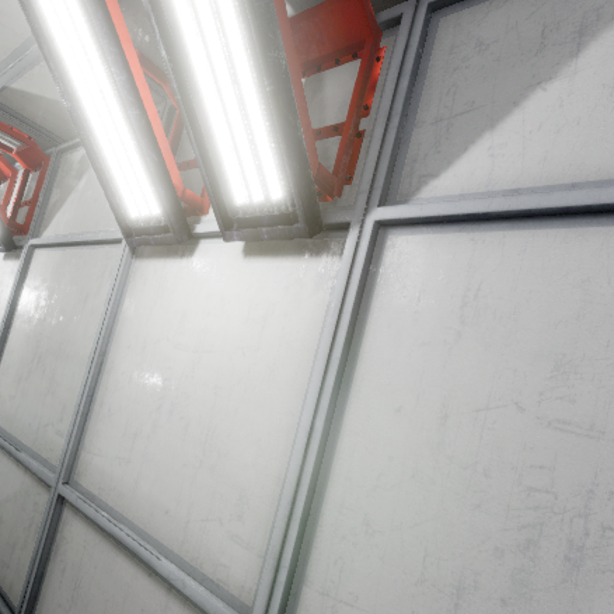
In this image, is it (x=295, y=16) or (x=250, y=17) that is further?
(x=295, y=16)

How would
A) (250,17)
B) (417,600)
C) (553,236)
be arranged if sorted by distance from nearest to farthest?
1. (417,600)
2. (553,236)
3. (250,17)

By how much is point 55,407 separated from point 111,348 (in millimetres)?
809

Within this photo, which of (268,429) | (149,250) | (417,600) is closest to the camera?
(417,600)

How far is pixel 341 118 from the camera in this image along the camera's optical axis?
2.41 metres

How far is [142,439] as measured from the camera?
259 cm

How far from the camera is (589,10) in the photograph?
1.82 m

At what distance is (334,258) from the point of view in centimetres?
215

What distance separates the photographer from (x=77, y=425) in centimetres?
298

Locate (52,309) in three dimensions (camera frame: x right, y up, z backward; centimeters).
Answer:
(-227, -3, -387)

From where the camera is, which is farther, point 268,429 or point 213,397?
point 213,397

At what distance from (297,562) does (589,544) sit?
105cm

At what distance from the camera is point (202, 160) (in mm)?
2275

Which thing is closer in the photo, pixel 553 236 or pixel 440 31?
pixel 553 236

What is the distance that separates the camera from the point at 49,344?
371 centimetres

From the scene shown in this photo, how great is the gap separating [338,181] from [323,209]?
15 cm

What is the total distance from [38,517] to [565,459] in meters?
3.41

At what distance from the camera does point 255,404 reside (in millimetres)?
2154

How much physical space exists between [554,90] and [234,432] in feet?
6.31

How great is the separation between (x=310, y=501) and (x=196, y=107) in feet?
6.03

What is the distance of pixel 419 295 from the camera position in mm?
1835

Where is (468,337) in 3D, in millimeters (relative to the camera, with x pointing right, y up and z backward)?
(582, -119, -1666)

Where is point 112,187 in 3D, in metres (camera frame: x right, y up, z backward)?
(-1.24, 0.74, -2.88)
